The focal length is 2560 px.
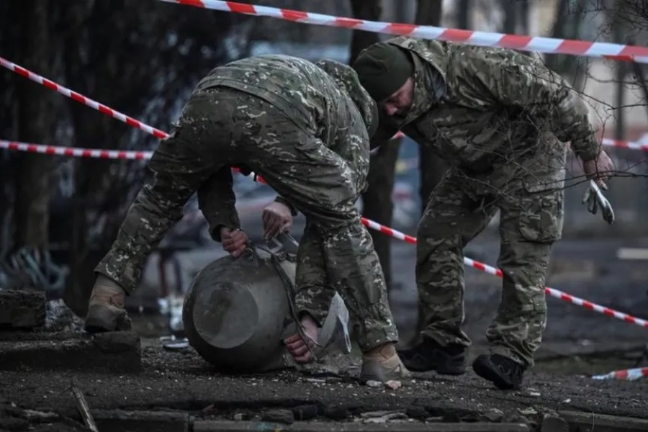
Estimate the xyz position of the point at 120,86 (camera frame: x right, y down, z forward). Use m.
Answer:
(-1.84, -1.17, 23.16)

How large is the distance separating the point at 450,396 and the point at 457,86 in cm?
187

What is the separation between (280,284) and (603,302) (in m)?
15.6

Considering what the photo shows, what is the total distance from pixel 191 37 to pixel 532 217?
39.3ft

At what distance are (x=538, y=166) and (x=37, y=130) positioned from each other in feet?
31.9

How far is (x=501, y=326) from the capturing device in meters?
12.6

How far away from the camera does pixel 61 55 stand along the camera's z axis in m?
23.3

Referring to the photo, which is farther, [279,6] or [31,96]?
[279,6]

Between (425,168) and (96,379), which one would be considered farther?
(425,168)

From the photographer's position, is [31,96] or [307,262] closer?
[307,262]

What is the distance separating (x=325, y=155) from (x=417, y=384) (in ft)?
4.23

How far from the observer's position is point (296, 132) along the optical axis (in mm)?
10906

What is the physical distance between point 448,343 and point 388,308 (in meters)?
1.89

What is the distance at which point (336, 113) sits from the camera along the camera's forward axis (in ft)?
36.9

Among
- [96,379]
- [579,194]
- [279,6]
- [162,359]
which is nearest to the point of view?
[96,379]

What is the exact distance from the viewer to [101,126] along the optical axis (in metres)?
22.6

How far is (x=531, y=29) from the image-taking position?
66250 mm

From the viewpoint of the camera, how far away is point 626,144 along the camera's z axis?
1811 cm

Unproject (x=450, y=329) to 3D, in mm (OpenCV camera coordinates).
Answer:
(655, 588, 13289)

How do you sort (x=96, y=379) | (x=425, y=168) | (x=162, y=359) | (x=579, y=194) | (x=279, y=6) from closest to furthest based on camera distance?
(x=96, y=379) → (x=162, y=359) → (x=425, y=168) → (x=279, y=6) → (x=579, y=194)

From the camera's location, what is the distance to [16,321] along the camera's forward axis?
12187mm

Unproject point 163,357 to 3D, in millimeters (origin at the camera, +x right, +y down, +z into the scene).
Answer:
(-834, 733, 13289)

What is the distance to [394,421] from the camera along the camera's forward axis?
10133 millimetres
